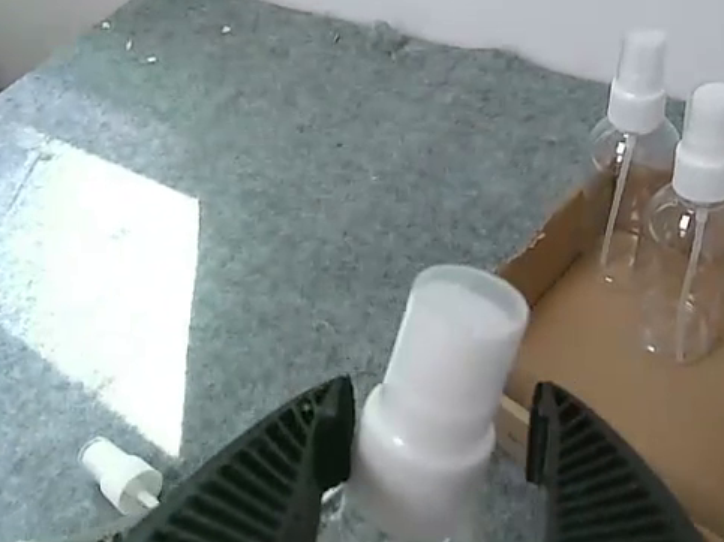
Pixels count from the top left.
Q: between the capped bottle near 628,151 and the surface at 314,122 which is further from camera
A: The surface at 314,122
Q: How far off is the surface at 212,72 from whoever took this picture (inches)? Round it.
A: About 23 in
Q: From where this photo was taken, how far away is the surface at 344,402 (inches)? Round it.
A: About 5 in
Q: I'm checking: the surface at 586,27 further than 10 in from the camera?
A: Yes
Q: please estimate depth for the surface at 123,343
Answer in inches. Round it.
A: About 17 in
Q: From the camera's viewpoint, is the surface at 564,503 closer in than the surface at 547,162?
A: Yes
